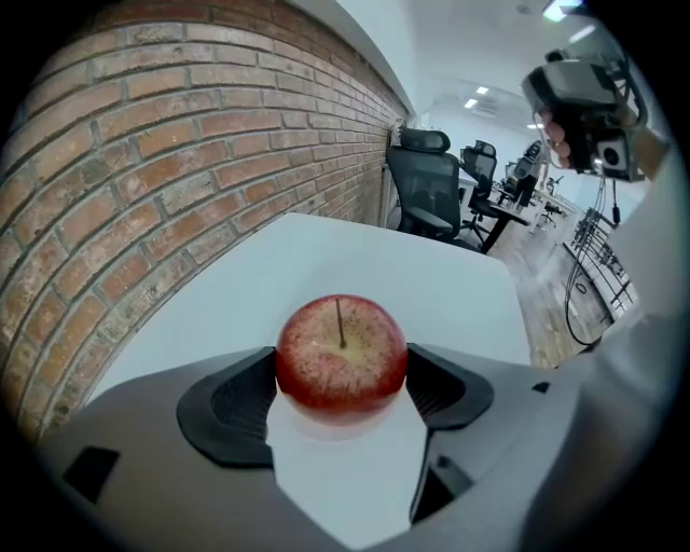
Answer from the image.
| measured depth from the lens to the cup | No cup visible. |
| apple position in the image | column 341, row 353 |
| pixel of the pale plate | Can't see any pale plate. |
